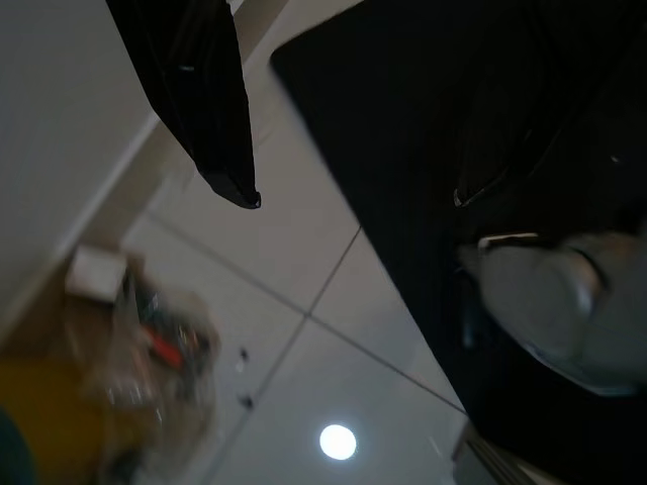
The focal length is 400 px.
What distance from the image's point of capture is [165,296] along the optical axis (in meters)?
0.67

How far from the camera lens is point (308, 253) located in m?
0.66

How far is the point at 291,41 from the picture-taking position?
74.2 centimetres

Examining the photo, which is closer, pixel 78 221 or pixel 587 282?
pixel 587 282

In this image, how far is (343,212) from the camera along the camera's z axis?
66.4cm

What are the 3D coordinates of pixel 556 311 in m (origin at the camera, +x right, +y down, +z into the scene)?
(0.164, 0.043, 0.280)

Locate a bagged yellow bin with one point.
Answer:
(71, 414)

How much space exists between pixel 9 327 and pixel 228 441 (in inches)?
13.94

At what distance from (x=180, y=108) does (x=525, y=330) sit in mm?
320

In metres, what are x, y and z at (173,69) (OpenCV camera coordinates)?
(-0.025, -0.030, 0.066)

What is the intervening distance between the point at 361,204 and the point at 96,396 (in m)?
0.48

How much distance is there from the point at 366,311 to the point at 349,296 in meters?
0.04

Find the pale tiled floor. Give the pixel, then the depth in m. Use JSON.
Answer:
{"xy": [274, 334], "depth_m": 0.646}

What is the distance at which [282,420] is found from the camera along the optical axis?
0.62 meters

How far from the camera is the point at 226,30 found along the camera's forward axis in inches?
2.89

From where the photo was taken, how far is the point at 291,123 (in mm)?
702

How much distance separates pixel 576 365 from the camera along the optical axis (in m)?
0.27
